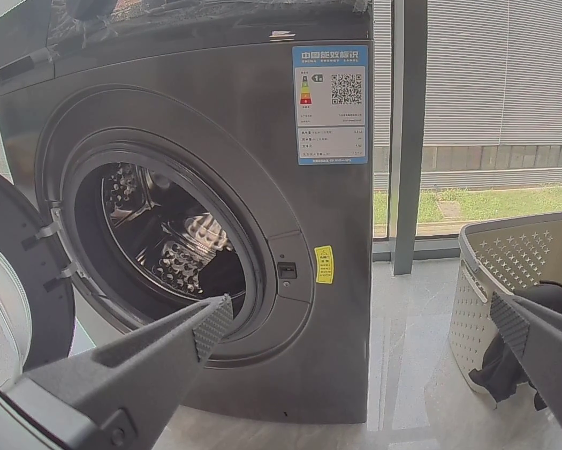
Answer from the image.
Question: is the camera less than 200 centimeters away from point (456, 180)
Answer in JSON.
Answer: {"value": true}

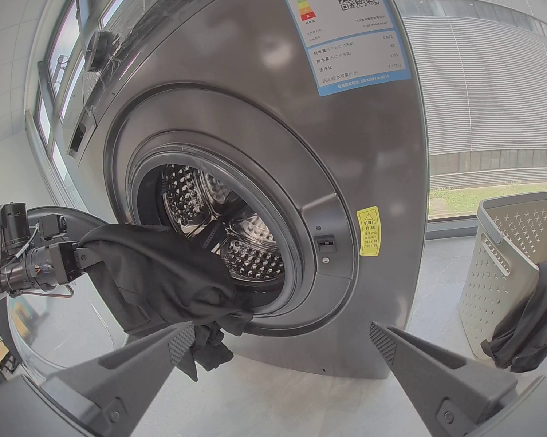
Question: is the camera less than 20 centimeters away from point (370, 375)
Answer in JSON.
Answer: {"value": false}

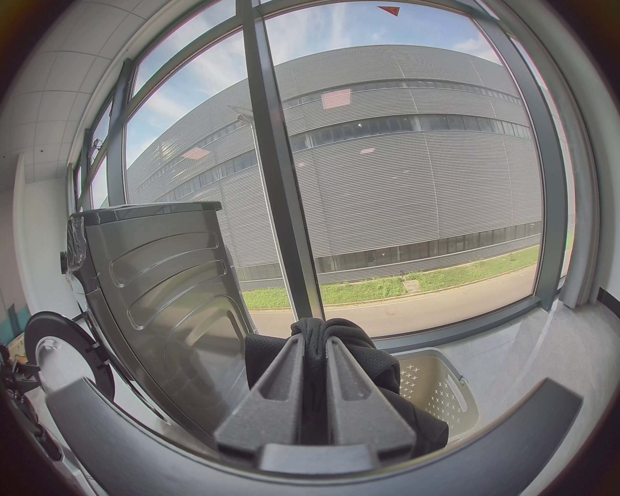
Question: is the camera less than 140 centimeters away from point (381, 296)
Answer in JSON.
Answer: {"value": true}

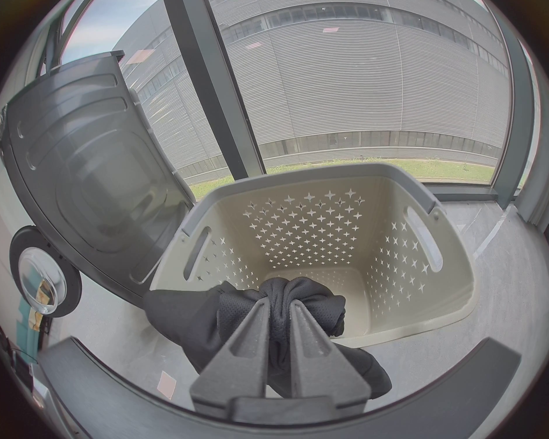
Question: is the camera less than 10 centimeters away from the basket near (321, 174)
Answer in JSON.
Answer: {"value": false}

